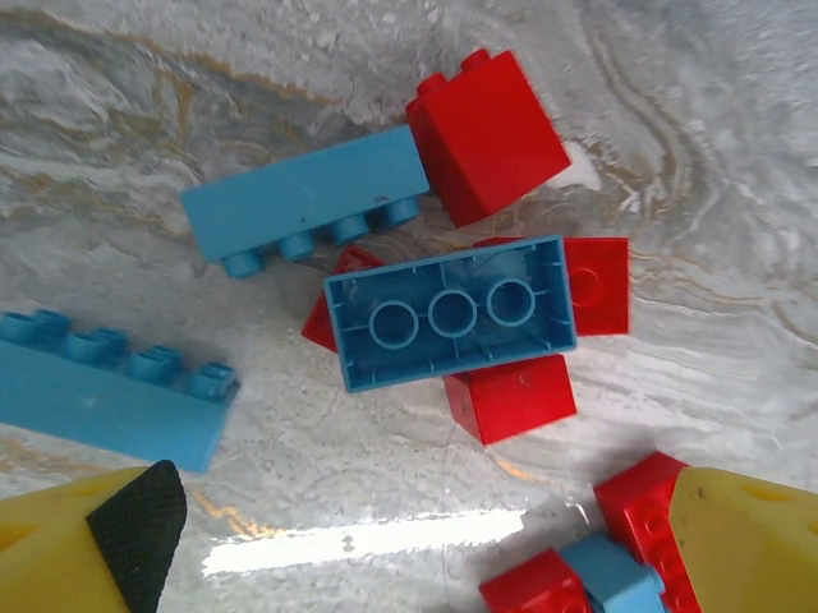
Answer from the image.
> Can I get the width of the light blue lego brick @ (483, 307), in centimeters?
3 cm.
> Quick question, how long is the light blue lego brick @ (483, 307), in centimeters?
6 cm.
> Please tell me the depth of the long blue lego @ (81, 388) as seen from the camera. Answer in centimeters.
12 cm.
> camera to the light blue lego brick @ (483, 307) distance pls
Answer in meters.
0.14 m.
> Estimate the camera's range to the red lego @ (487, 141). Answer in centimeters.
14 cm.
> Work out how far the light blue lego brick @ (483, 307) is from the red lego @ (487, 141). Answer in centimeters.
5 cm.
